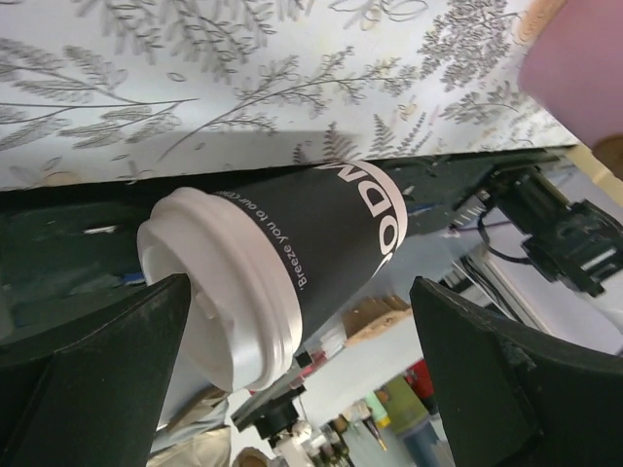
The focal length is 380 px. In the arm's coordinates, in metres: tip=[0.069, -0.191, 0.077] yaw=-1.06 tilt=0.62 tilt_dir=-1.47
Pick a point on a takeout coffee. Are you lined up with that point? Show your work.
Takeout coffee: at (321, 238)
Going straight down, the gripper lands at: (300, 283)
Gap right in the image ~ 0.017 m
Gap up in the image ~ 0.001 m
Image right, in the arm's axes = (cos(yaw), sin(yaw)) = (cos(-1.06), sin(-1.06)) = (0.489, -0.872)
Image up, in the arm's axes = (-sin(yaw), cos(yaw)) = (0.872, 0.489)
Move = gap right * image right + gap up * image up = 0.017 * (0.489, -0.872) + 0.001 * (0.872, 0.489) = (0.009, -0.014) m
Goal = tip + move = (0.069, -0.191) + (0.009, -0.014) = (0.078, -0.205) m
Distance to move = sqrt(0.009**2 + (-0.014)**2) = 0.017 m
Lined up (within 0.02 m)? 0.017 < 0.02, so yes
